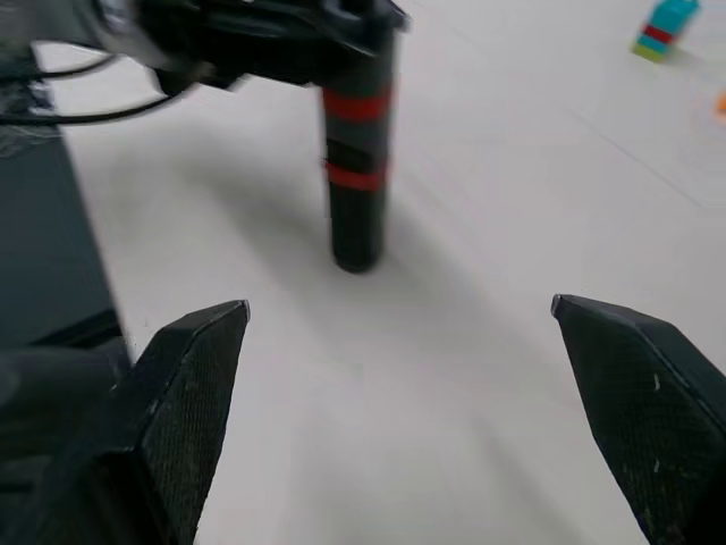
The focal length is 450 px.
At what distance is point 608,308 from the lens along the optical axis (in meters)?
0.087

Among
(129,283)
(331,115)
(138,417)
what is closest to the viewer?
(138,417)

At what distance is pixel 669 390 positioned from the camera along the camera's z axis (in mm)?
64

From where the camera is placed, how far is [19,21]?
0.228 metres

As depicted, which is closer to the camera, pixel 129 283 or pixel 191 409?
pixel 191 409

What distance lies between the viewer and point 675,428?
0.063 meters

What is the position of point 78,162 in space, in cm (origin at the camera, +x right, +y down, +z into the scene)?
(-21.1, -8.2, 33.4)

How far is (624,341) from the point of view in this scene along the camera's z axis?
0.249ft

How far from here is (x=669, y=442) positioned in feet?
0.209

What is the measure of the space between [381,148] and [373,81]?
4.3cm

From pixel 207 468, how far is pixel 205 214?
0.258 m

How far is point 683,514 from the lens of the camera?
61 millimetres

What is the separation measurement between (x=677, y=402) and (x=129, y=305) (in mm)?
277

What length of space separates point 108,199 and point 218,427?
0.965 feet

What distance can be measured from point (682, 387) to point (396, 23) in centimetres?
14.4

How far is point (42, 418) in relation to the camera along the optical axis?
402 millimetres

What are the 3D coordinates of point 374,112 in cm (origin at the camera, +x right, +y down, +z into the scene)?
(0.7, -6.8, 19.0)

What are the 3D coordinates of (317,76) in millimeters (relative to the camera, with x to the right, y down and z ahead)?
(-15, -73, 165)

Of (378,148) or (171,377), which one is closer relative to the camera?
(171,377)

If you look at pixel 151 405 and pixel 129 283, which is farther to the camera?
pixel 129 283

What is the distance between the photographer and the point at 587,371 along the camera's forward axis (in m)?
0.088

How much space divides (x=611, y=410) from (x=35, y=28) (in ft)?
0.995

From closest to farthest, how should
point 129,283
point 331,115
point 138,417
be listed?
point 138,417 → point 331,115 → point 129,283
